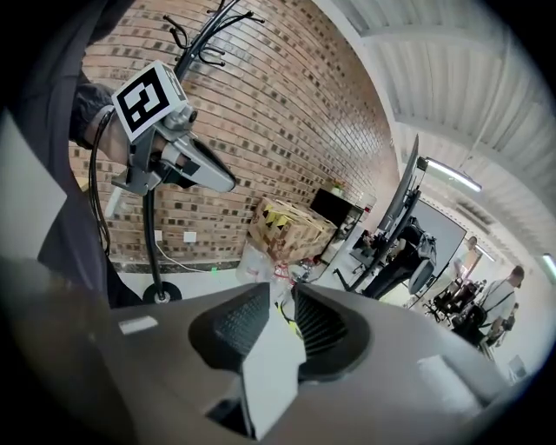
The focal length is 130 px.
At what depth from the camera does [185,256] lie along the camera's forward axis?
91.5 centimetres

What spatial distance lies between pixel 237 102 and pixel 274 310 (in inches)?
61.08

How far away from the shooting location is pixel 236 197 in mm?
909

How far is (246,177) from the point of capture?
86.5 centimetres

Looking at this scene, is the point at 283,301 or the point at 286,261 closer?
the point at 286,261

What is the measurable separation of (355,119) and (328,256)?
4.895 ft

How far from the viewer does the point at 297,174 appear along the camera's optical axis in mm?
1073

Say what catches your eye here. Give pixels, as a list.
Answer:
- coat rack (149, 234)

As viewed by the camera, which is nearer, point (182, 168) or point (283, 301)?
point (182, 168)

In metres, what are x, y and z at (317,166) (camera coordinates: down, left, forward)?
(-0.496, -0.348, 1.140)

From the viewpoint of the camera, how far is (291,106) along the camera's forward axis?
726 millimetres

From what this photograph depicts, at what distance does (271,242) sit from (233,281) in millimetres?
666

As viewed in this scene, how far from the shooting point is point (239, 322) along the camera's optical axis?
0.070 m

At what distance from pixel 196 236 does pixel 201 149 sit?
3.001ft

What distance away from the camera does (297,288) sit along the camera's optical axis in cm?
10.2

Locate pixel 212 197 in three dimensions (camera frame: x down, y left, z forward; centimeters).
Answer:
(-14.9, 44.6, 81.2)

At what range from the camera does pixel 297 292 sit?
0.101 meters

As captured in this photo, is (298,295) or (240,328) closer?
(240,328)
